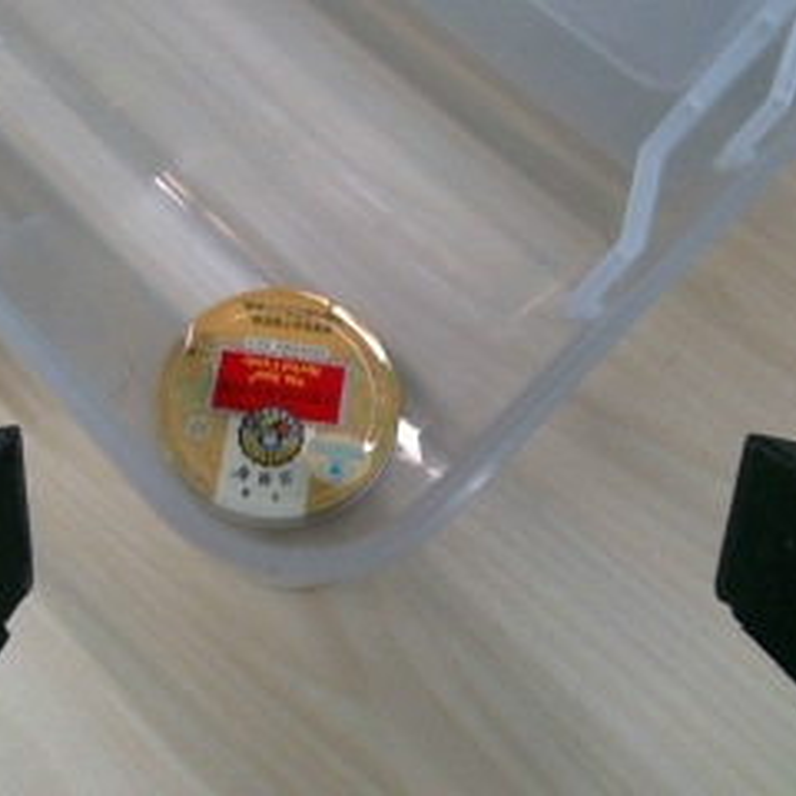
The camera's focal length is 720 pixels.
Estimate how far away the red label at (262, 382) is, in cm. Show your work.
Physical size ≈ 3.7 cm
Edges: (214, 375), (341, 396)
Apparent size = √((341 - 214)² + (396 - 375)²) = 129 px
Depth = focal length · physical size / apparent size = 720 · 3.7 / 129 = 20.7 cm
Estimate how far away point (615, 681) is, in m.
0.211
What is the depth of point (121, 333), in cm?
24.0
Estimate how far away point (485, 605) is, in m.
0.216
